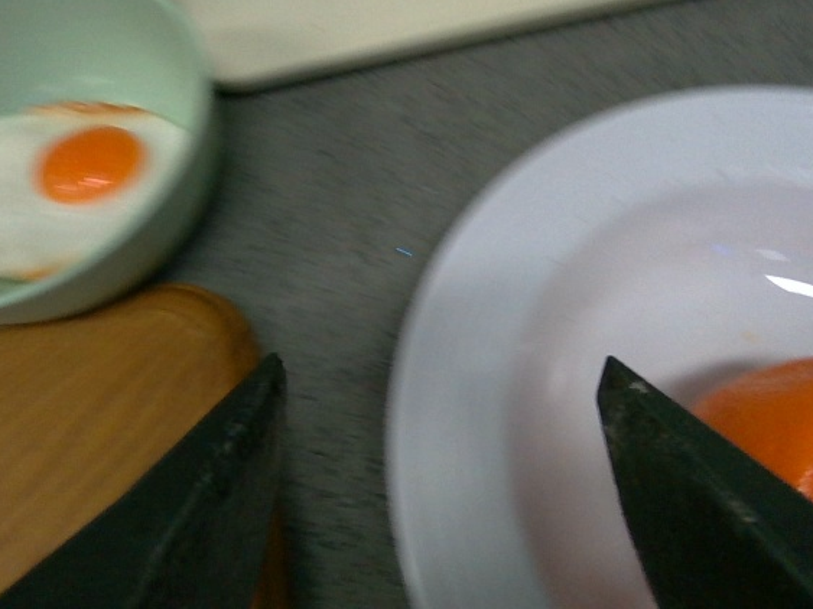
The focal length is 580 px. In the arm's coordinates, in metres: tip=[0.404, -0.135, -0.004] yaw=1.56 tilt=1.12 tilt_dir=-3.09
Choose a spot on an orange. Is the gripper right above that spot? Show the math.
Orange: pixel (780, 413)
Spot straight below the gripper: (441, 467)
Offset right in the image ≈ 0.077 m
Offset up in the image ≈ 0.005 m
Image right, in the arm's axes = (cos(yaw), sin(yaw)) = (cos(1.56), sin(1.56)) = (0.011, 1.000)
Image up, in the arm's axes = (-sin(yaw), cos(yaw)) = (-1.000, 0.011)
Move = offset right · image right + offset up · image up = 0.077 · (0.011, 1.000) + 0.005 · (-1.000, 0.011) = (-0.004, 0.077) m
Target = tip + move = (0.404, -0.135) + (-0.004, 0.077) = (0.400, -0.058) m
Distance to move = √((-0.004)² + 0.077²) = 0.077 m
Lined up (within 0.02 m)? 0.077 ≥ 0.02, so no
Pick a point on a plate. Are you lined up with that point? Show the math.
Plate: pixel (664, 237)
Spot straight below the gripper: (441, 467)
Offset right in the image ≈ 0.075 m
Offset up in the image ≈ 0.073 m
Image right, in the arm's axes = (cos(yaw), sin(yaw)) = (cos(1.56), sin(1.56)) = (0.011, 1.000)
Image up, in the arm's axes = (-sin(yaw), cos(yaw)) = (-1.000, 0.011)
Move = offset right · image right + offset up · image up = 0.075 · (0.011, 1.000) + 0.073 · (-1.000, 0.011) = (-0.072, 0.076) m
Target = tip + move = (0.404, -0.135) + (-0.072, 0.076) = (0.332, -0.059) m
Distance to move = √((-0.072)² + 0.076²) = 0.105 m
Lined up (within 0.02 m)? 0.105 ≥ 0.02, so no
